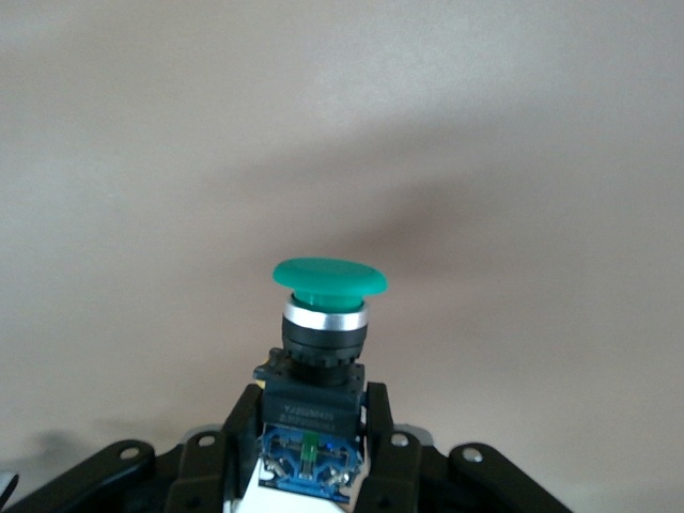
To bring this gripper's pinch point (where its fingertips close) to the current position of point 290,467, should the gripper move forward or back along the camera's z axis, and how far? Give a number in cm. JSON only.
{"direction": "back", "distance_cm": 2.3}

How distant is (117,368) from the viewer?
49.5 cm

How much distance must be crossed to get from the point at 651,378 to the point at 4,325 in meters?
0.72

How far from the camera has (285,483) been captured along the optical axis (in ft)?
0.46

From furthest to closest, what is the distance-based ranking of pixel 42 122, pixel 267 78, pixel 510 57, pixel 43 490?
pixel 42 122
pixel 267 78
pixel 510 57
pixel 43 490

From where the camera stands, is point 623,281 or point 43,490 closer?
point 43,490

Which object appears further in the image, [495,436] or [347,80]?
[495,436]

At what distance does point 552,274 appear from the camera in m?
0.39

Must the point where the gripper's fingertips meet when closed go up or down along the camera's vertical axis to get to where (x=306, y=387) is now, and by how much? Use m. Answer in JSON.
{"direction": "up", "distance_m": 0.018}

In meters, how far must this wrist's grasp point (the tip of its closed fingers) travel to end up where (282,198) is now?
0.26

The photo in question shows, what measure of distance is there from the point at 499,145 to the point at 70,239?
443 millimetres

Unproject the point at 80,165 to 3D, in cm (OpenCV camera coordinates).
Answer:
(-26.3, -9.3, 40.8)

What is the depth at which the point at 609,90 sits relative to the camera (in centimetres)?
32.7

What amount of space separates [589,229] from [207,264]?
0.37m

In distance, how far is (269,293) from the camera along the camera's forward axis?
432mm

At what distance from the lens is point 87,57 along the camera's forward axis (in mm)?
370

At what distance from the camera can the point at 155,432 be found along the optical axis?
52.4 centimetres

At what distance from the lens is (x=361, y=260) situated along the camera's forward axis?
405 millimetres

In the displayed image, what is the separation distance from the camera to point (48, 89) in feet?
1.26

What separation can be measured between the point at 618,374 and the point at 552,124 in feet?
0.85

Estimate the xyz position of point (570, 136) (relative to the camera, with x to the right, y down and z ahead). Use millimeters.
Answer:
(188, -102, 342)

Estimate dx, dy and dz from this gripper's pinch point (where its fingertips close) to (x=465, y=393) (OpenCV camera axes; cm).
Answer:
(14.1, 8.6, 27.9)

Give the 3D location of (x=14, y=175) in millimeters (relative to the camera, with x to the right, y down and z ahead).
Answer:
(-339, -85, 420)

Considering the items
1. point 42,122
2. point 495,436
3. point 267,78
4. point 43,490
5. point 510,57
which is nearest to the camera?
point 43,490

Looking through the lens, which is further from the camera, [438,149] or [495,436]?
[495,436]

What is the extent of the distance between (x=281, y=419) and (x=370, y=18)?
0.32 m

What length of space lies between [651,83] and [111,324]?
57.2 centimetres
